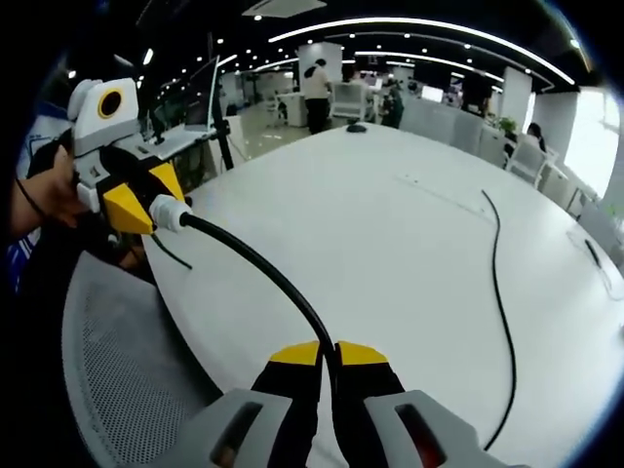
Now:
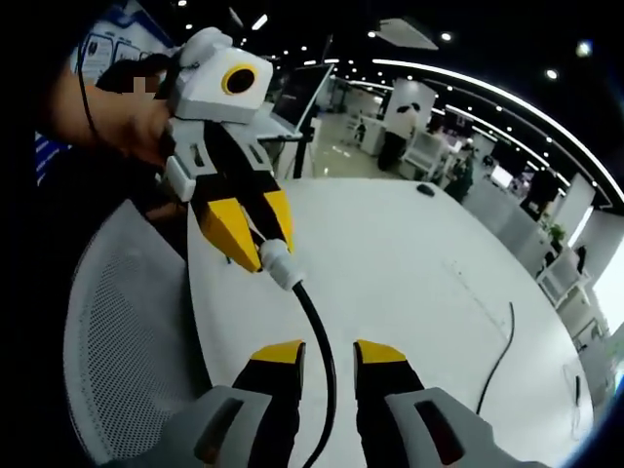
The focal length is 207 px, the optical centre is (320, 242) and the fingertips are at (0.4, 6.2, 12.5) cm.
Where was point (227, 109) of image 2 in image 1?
[111, 130]
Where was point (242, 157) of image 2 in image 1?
[129, 155]
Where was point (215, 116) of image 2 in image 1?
[105, 140]
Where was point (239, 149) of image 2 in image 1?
[126, 152]
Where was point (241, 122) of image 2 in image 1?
[127, 135]
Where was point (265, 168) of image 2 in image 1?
[151, 154]
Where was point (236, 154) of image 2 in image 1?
[124, 156]
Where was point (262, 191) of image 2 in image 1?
[148, 169]
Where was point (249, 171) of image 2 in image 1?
[135, 162]
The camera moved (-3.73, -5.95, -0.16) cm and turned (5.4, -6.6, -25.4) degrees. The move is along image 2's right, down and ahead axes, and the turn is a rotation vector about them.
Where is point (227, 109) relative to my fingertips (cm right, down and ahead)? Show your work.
Match in image 1: (111, 130)
Lens distortion: too large to triangulate
Depth ≈ 13.5 cm
Right of the camera ≈ -7.9 cm
Down from the camera ≈ -11.2 cm
Offset = (right, down, depth) − fingertips = (-7.9, -11.2, 13.5) − (0.4, 6.2, 12.5) = (-8.3, -17.4, 1.0) cm
Between the fingers? no
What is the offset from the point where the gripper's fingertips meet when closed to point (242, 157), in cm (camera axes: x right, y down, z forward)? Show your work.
Match in image 1: (129, 155)
Lens distortion: too large to triangulate
Depth ≈ 14.5 cm
Right of the camera ≈ -6.2 cm
Down from the camera ≈ -6.7 cm
Offset = (right, down, depth) − fingertips = (-6.2, -6.7, 14.5) − (0.4, 6.2, 12.5) = (-6.6, -12.9, 2.0) cm
Between the fingers? no
